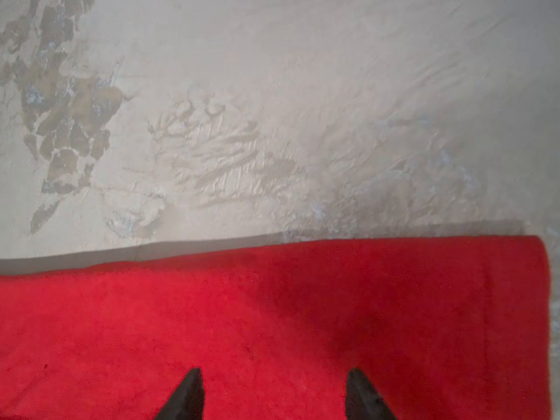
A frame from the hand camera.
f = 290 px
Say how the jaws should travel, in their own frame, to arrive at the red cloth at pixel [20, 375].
17.0 cm left, 8.5 cm down, 7.4 cm forward

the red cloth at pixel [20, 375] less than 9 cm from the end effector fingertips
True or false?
False

